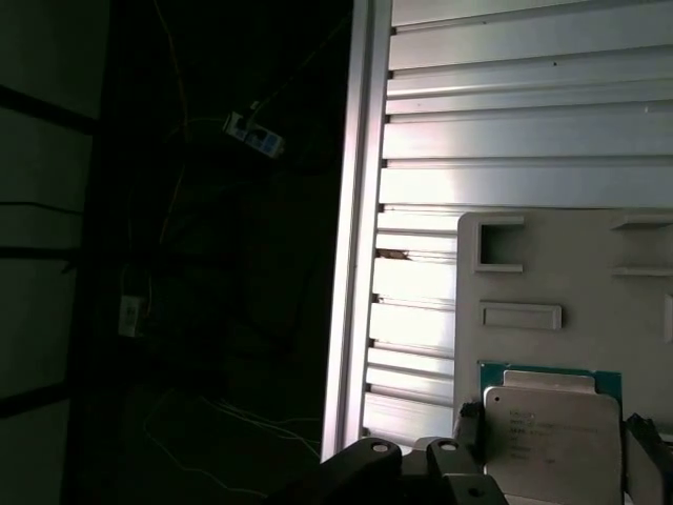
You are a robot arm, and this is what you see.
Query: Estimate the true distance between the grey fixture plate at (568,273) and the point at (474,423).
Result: About 17.3 cm
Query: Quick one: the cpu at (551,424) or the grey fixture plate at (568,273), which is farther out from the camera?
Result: The grey fixture plate
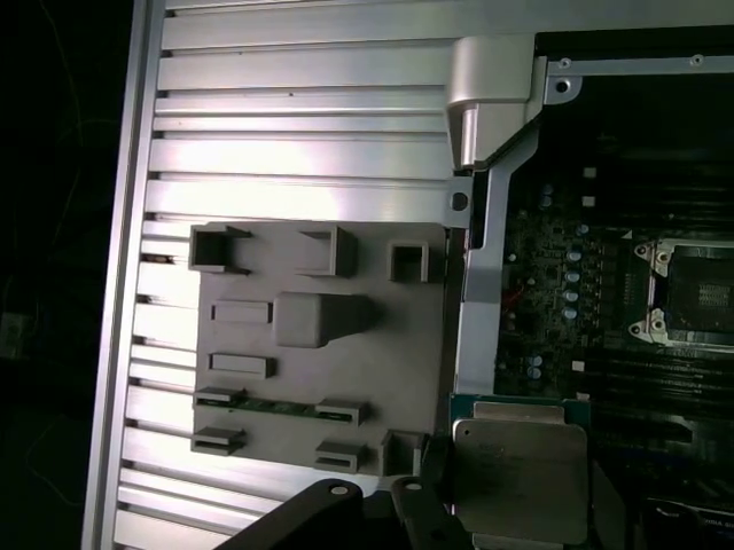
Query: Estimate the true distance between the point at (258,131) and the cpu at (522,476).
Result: About 32.6 cm
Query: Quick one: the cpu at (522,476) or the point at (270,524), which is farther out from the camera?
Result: The cpu at (522,476)
